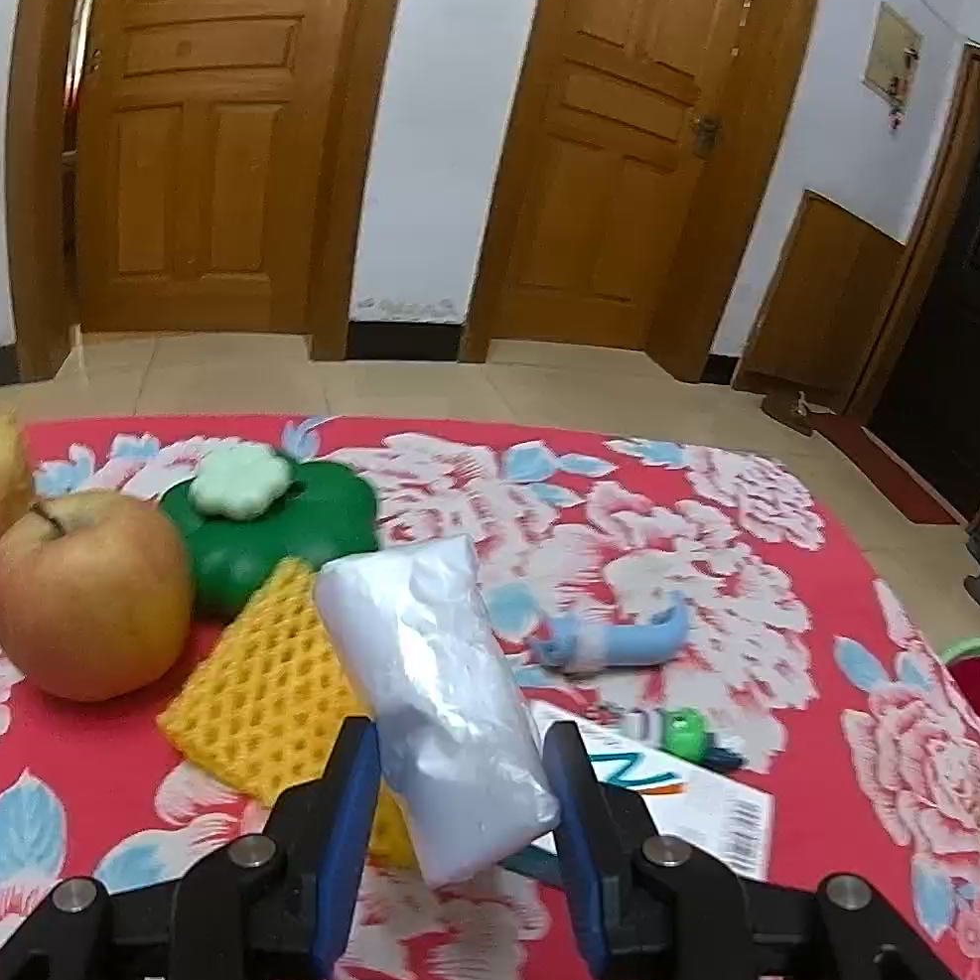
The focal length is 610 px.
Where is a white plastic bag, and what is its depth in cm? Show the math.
Position in the image: (406, 615)
Endpoints: (385, 550), (490, 865)
Span in pixels = √((490 - 385)² + (865 - 550)²) = 332 px
Actual span ≈ 6.7 cm
Distance from the camera = focal length × actual span / span in pixels = 610 × 6.7 / 332 = 12.3 cm
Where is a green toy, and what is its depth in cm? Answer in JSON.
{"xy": [324, 520], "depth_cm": 22.9}
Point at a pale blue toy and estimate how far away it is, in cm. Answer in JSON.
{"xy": [577, 645], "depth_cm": 21.5}
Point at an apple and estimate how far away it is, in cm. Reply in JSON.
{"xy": [86, 583], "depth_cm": 14.7}
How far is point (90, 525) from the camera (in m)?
0.155
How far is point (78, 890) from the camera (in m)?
0.063
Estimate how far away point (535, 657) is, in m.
0.230
